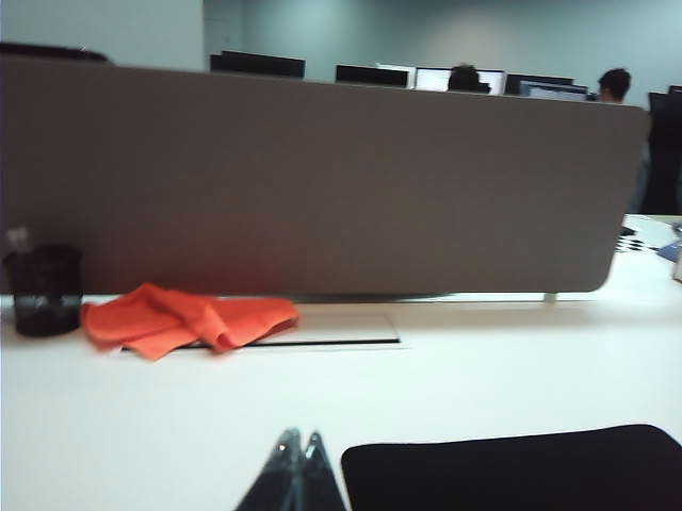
the camera and the surface at column 372, row 127 more than 1000 millimetres apart? (Y/N)
=> N
Depth estimate for the surface at column 16, row 407, please. Answer in mm. Number only.
=> 503
Could you estimate how far the surface at column 568, row 164 is from the camera? Answer in mm. Number only.
=> 755
the depth at the surface at column 213, row 240? Answer in mm. Number only.
=> 714
Can you tell how far the surface at column 341, row 289 is from the camera? Answer in mm. Number only.
=> 778
Under 400 millimetres from the camera, the surface at column 612, row 340? (Y/N)
=> N
Can you tell how far the surface at column 521, row 328 is from the camera? Answer in mm. Number only.
=> 761
